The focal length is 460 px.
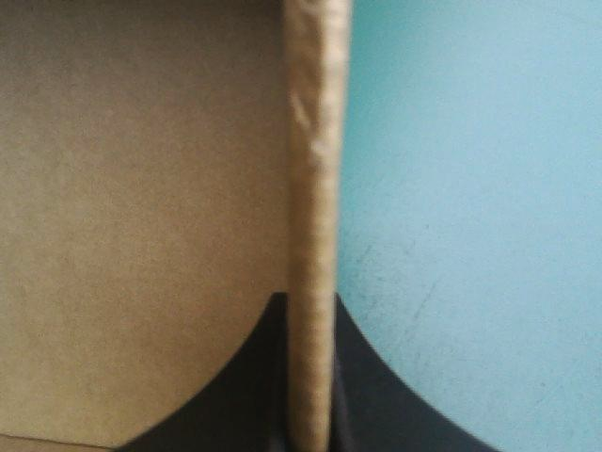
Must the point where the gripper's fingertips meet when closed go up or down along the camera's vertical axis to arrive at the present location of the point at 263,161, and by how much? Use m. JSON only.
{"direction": "up", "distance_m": 0.048}

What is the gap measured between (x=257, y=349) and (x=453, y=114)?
0.282 m

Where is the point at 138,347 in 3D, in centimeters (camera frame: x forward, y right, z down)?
(17.9, -6.2, 5.4)

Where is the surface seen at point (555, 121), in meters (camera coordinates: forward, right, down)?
(0.319, 0.174, -0.056)

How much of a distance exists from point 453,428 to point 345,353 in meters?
0.026

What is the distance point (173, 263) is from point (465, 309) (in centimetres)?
19.3

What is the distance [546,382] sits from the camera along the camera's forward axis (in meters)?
0.271

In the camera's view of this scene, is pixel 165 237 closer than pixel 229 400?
No

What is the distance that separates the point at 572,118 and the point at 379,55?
0.459ft

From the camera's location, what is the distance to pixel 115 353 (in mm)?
180

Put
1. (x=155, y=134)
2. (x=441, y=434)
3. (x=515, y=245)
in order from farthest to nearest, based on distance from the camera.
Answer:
(x=515, y=245)
(x=155, y=134)
(x=441, y=434)

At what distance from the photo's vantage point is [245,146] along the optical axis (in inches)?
6.58

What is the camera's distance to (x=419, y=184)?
12.44 inches

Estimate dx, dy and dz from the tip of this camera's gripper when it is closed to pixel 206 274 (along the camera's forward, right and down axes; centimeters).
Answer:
(5.1, -3.6, -0.6)

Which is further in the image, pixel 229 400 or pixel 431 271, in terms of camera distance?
pixel 431 271

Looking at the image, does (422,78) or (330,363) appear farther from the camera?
(422,78)

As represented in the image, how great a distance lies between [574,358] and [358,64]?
0.239 meters

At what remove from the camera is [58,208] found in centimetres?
16.9

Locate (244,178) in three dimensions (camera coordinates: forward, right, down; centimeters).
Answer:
(16.9, -2.0, -0.9)

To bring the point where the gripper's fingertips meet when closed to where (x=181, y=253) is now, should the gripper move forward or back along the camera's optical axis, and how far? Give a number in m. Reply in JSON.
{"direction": "forward", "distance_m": 0.050}

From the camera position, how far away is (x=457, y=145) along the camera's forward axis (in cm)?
32.1

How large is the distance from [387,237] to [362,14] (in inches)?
7.04

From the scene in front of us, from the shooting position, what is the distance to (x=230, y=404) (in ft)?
0.231

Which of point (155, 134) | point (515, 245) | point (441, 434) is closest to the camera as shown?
point (441, 434)

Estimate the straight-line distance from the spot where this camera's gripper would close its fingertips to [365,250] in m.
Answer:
0.188

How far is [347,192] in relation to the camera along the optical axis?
32.0cm

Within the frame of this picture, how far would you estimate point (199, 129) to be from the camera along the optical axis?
166mm
